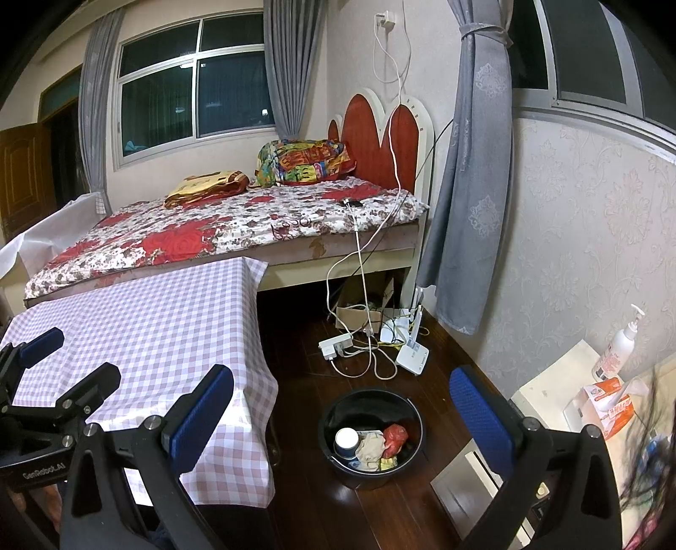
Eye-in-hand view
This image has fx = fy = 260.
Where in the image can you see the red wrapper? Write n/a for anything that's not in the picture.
x=395, y=435
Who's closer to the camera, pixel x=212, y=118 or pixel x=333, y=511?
pixel x=333, y=511
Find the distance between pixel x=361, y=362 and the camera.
about 1.000 meters
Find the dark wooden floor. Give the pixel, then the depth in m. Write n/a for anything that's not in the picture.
x=304, y=360, 1.007 meters
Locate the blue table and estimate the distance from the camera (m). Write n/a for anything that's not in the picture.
n/a
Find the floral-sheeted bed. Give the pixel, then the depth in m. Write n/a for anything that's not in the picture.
x=220, y=229, 0.804 meters
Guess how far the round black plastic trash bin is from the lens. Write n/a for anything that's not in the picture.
about 0.648 meters
